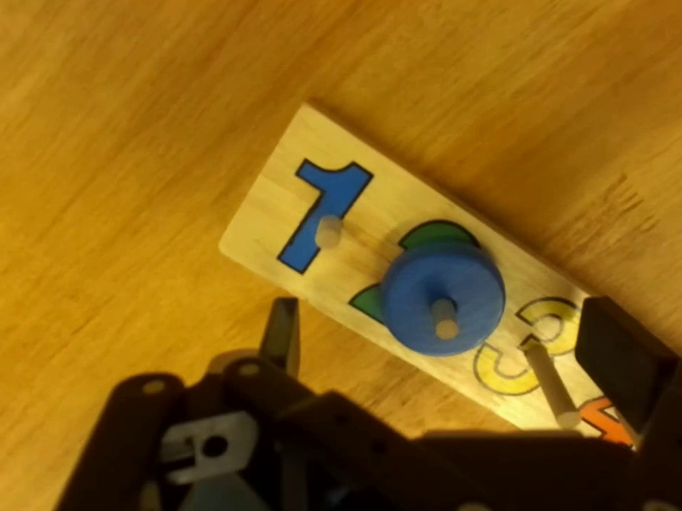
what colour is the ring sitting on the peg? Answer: The ring is blue.
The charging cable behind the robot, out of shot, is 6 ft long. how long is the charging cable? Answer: 6 ft
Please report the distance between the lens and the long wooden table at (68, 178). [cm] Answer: 16.6
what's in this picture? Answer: A robot gripper is over a wooden number board with pegs, one of which has a round ring on it, all on a wood-grain surface.
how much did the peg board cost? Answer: Can't tell from the photo.
